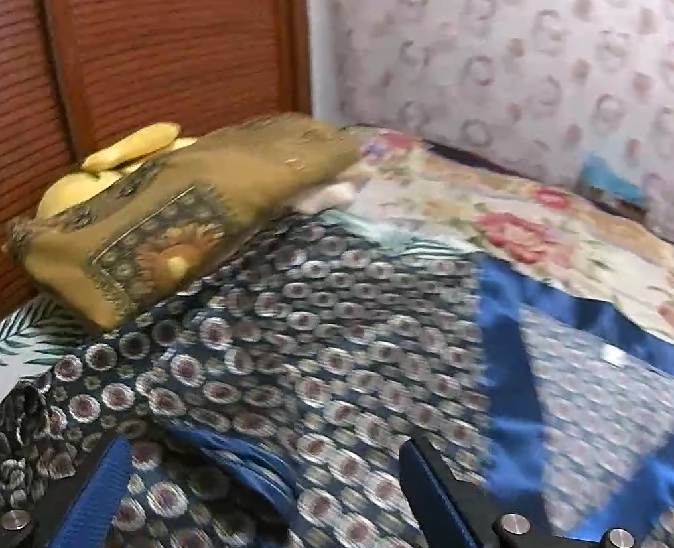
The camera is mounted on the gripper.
Operator: Please determine whether point [496, 422] is closer to the camera than point [470, 210].
Robot: yes
Operator: Estimate the distance between the camera and point [519, 286].
Robot: around 10.8 inches
Operator: Looking at this photo, what's the depth of point [225, 473]?
Robot: around 6.1 inches
Operator: Work out how far point [87, 56] is from the camera's viewpoint.
Robot: around 24.0 inches
